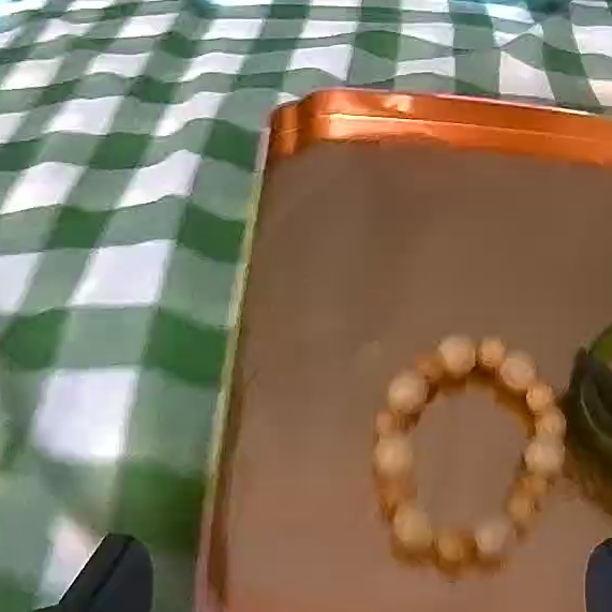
Q1. If both sat the same distance from one lamp, which of the copper tray at (414, 220) or the jewelry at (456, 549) would cast the smaller shadow?
A1. The jewelry.

Q2. Which edge of the photo, right or left, is the jewelry farther from?
A2. Left.

Q3. To tow the jewelry further from the centre of the photo, which side of it should the rope be tied to, right or left?
A3. Right.

Q4. If the arm reached for the image centre instead of the copper tray at (414, 220), which way would it need to shift to reach the copper tray at (414, 220), right or left?
A4. Right.

Q5. Which would take more wrapping paper to cover completely, the jewelry or the copper tray at (414, 220)?
A5. The copper tray.

Q6. Is the copper tray at (414, 220) less or more of a hazard to an arm working on the left side of the view than to one on the right?
A6. Less.

